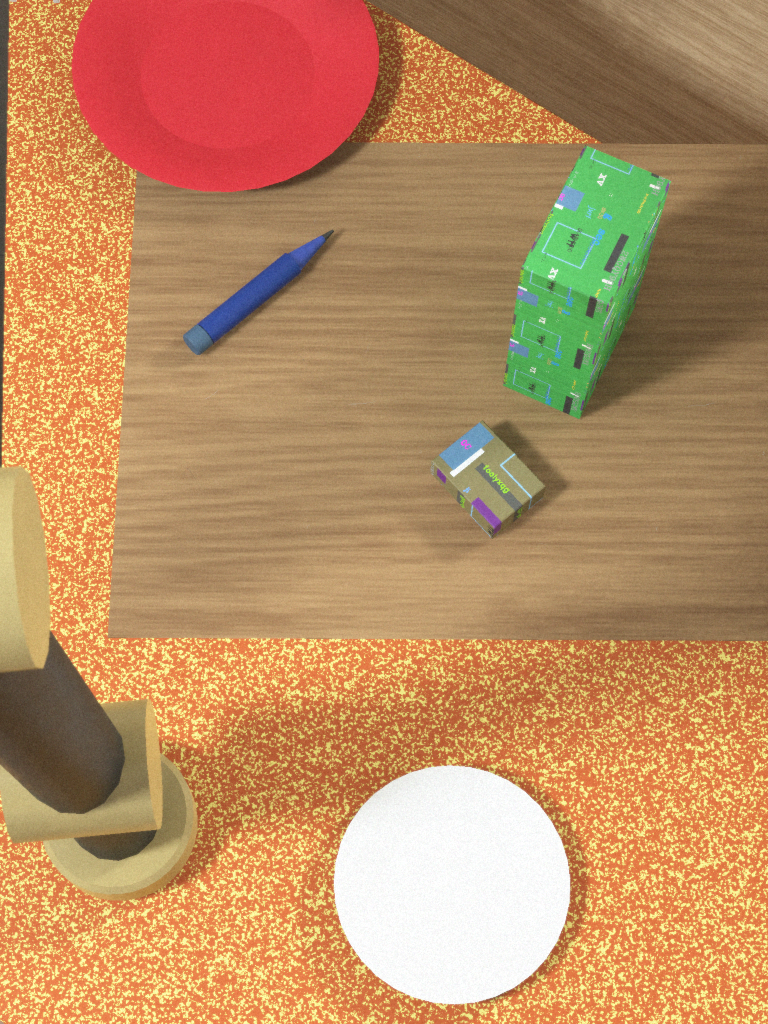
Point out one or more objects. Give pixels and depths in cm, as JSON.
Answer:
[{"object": "box", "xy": [582, 280], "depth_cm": 109.0}]

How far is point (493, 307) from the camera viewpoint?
4.199 feet

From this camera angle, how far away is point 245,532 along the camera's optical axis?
1218 millimetres

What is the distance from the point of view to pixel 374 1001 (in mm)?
1108

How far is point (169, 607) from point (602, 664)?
0.29m

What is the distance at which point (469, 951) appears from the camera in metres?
1.11

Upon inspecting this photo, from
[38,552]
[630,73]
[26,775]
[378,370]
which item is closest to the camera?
[38,552]

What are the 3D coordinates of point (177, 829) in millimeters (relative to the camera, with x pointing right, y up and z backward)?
(-130, -200, -1111)

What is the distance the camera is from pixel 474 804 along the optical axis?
3.746 feet

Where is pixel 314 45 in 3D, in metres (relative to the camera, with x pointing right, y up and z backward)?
(-0.053, 0.358, -1.353)

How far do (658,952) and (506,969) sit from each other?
99mm

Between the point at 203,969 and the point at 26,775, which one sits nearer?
the point at 26,775

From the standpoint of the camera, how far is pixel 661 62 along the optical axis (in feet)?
5.48

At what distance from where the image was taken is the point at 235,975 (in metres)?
1.11

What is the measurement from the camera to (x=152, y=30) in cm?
135.8

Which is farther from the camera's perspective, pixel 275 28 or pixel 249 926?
pixel 275 28

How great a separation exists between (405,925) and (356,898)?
0.04 m

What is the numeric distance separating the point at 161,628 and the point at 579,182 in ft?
1.33
